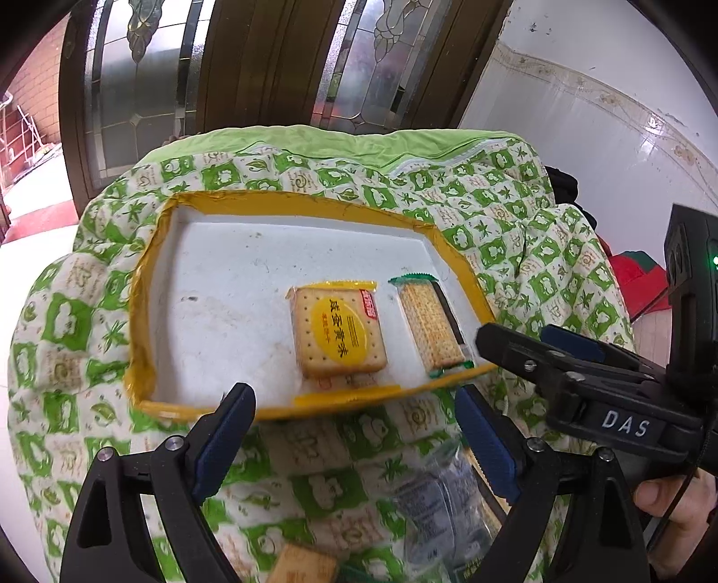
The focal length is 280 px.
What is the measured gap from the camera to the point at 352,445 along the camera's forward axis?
17.0 cm

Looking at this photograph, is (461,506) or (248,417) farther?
(461,506)

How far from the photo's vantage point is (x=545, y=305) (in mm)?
300

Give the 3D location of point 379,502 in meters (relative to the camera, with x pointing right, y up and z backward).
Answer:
(0.017, -0.130, -0.153)

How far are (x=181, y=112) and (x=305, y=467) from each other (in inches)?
42.68

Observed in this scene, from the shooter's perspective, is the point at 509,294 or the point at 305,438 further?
the point at 509,294

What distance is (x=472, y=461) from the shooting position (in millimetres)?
181

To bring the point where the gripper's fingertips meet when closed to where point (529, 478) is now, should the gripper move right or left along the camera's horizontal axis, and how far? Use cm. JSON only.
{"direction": "right", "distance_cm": 4.8}

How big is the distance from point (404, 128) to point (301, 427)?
44.06 inches

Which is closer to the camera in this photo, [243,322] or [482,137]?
[243,322]

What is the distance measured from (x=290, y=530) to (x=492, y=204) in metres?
0.499

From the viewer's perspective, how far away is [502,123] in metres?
0.820

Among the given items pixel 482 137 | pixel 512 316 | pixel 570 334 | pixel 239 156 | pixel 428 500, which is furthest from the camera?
pixel 482 137

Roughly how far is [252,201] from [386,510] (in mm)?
275

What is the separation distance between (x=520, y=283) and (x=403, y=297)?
18.6cm

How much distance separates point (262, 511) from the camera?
0.131m

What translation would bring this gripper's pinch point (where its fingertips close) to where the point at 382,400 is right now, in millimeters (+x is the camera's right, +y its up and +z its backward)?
(17, -23, -37)

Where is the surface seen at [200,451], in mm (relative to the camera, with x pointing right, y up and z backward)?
(-46, -42, -65)

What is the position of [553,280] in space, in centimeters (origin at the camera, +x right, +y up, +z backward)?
(27.4, 3.9, -30.6)

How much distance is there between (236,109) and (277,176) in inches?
29.33

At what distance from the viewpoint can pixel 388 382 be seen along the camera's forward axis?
21.5 cm

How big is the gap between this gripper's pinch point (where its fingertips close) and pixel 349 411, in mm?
70

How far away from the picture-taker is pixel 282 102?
0.717 m

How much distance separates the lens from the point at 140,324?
13.2 cm

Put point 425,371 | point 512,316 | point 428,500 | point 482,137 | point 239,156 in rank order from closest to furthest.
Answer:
point 428,500 < point 425,371 < point 239,156 < point 512,316 < point 482,137

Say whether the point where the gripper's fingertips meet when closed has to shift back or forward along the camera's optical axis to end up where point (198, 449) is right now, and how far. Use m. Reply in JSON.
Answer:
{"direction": "back", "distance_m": 0.065}

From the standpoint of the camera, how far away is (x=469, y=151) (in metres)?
0.431
